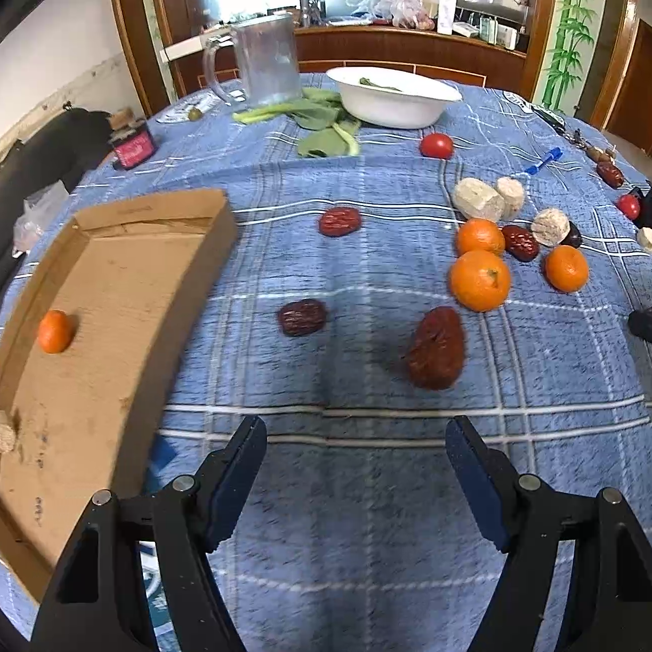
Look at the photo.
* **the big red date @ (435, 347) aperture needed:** 2.7 cm
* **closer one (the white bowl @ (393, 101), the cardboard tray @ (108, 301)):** the cardboard tray
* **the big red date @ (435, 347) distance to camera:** 14.0 cm
